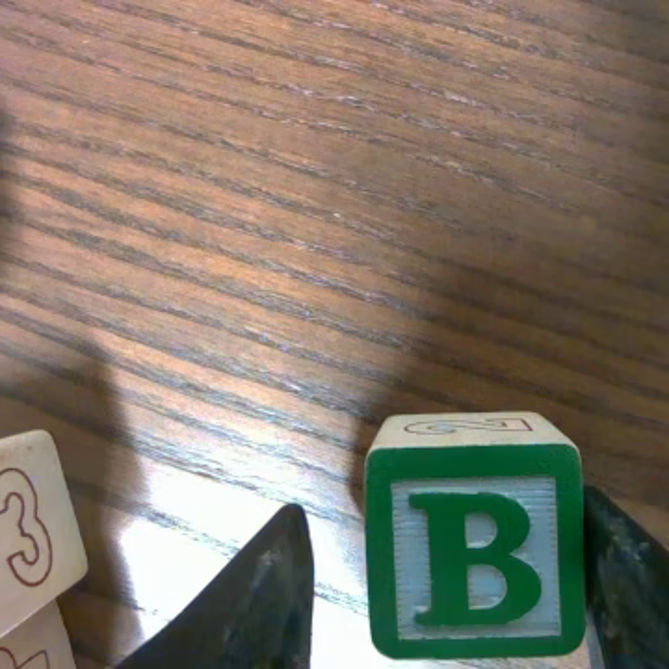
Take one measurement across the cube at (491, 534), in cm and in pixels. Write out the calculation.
Actual span ≈ 2.9 cm
Edges: (366, 537), (580, 533)
Apparent span = √((580 - 366)² + (537 - 533)²) = 214 px
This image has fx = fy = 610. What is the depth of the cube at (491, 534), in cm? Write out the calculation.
Depth = focal length × actual span / apparent span = 610 × 2.9 / 214 = 8.3 cm
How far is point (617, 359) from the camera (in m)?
0.113
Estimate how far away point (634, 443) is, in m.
0.113
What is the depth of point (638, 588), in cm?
6.7
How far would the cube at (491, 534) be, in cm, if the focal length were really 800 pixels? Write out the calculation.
Depth = focal length × actual span / apparent span = 800 × 2.9 / 214 = 10.8 cm
